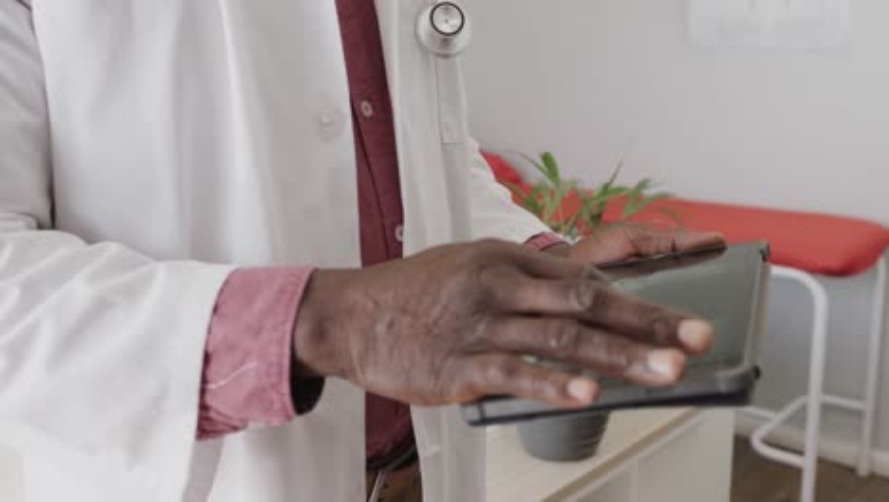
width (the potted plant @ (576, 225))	170 mm
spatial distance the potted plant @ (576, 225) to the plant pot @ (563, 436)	459 mm
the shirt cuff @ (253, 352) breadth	75 mm
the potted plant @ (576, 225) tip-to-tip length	311 mm
